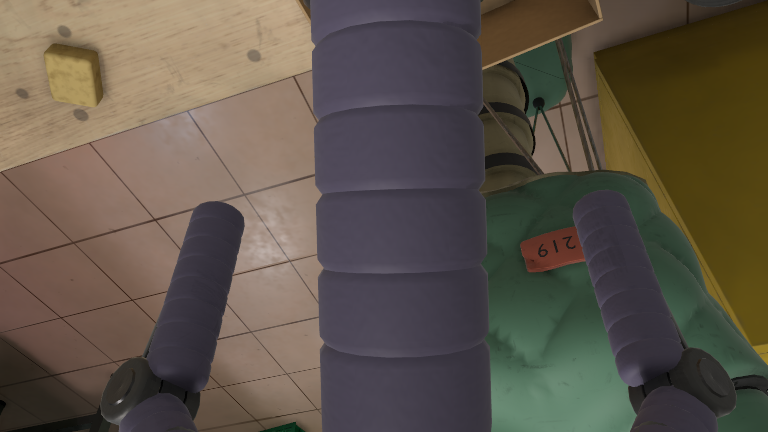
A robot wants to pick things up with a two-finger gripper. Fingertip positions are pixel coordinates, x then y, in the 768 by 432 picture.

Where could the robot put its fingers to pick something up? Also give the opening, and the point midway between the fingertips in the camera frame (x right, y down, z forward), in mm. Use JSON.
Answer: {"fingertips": [[42, 65], [113, 77]], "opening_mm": 62, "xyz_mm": [-279, -132, 525]}

